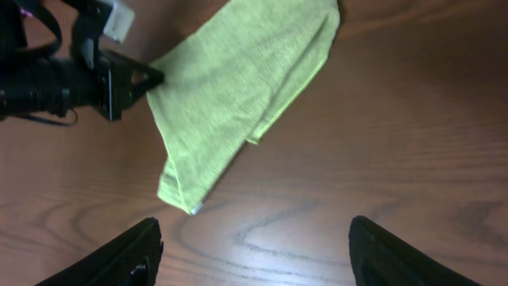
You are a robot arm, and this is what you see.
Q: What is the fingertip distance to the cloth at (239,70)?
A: About 26.7 cm
